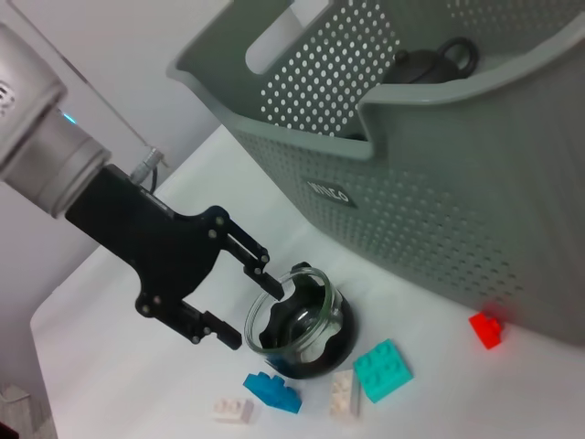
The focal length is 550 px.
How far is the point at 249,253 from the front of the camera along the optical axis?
40.7 centimetres

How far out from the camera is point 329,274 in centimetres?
47.5

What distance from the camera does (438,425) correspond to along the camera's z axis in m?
0.330

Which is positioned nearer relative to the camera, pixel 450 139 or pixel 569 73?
pixel 569 73

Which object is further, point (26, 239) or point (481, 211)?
point (26, 239)

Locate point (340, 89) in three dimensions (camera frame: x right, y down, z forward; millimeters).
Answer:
(42, -130, 543)

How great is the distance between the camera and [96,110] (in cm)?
81.3

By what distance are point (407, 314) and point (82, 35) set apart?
0.625 metres

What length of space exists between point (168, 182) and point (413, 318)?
529mm

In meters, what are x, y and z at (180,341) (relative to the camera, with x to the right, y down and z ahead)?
(-0.114, 0.116, 0.539)

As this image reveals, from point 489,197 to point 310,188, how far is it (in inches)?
6.82

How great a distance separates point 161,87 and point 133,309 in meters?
0.375

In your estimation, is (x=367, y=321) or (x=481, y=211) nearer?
(x=481, y=211)

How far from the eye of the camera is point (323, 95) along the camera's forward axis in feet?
1.761

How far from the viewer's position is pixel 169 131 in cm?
87.5

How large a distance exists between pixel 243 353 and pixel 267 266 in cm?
9.4

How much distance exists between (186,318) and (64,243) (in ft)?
1.715

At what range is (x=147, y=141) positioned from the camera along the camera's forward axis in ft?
2.829

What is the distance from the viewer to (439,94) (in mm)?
191

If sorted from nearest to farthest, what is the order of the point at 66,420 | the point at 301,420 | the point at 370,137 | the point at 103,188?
1. the point at 370,137
2. the point at 103,188
3. the point at 301,420
4. the point at 66,420

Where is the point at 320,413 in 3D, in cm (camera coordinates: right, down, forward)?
(1.6, 13.3, 38.6)

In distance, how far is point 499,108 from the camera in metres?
0.188

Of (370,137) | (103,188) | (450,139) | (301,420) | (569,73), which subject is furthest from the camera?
(301,420)
